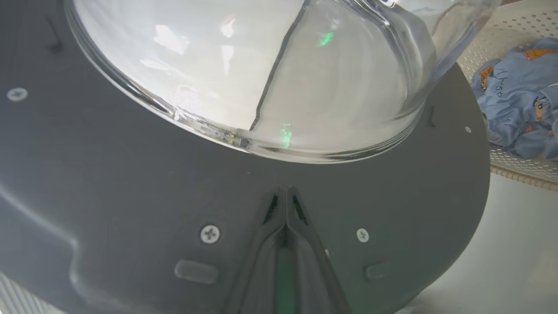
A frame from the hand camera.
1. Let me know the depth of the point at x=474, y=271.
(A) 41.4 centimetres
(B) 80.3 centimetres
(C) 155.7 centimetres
(A)
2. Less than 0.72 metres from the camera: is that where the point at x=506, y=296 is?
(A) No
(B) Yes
(B)
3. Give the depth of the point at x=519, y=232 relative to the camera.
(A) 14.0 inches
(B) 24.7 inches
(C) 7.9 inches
(A)
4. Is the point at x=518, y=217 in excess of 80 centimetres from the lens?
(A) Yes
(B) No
(B)
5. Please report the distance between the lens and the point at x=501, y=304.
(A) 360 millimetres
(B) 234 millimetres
(A)
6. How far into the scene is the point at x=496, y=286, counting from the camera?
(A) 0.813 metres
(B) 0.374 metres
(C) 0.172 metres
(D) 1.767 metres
(B)
